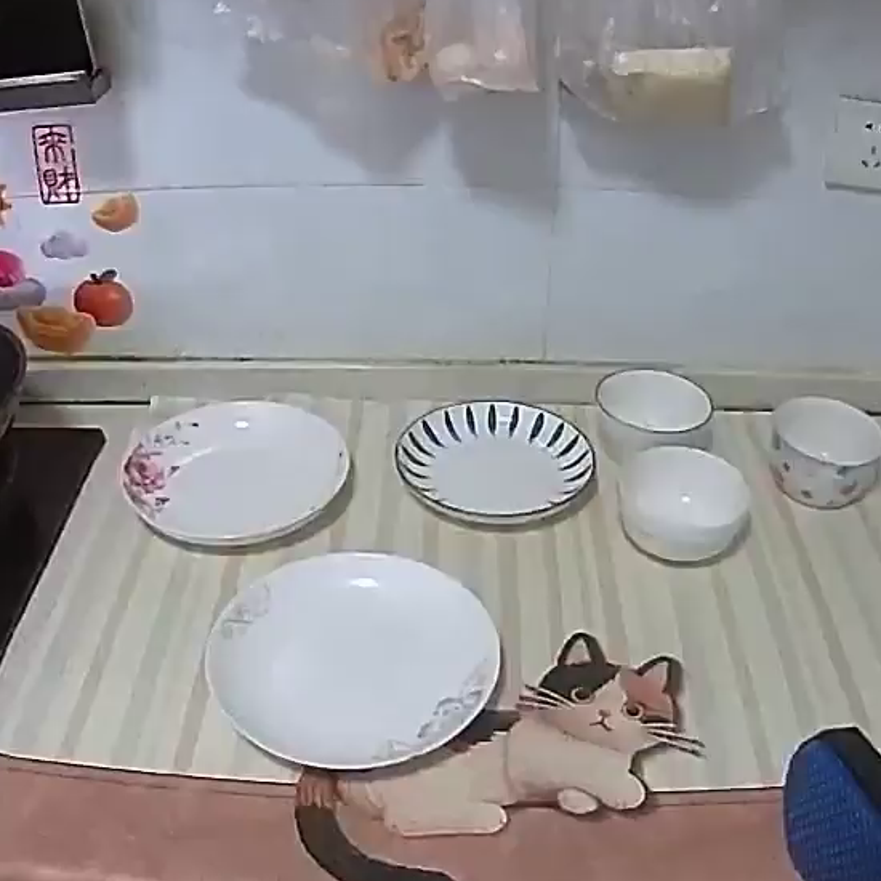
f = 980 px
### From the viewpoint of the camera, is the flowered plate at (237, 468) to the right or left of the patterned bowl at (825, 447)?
left

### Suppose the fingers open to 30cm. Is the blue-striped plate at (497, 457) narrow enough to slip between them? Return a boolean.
true

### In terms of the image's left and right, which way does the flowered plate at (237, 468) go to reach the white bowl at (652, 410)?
right

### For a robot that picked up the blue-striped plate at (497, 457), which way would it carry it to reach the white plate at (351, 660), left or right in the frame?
left

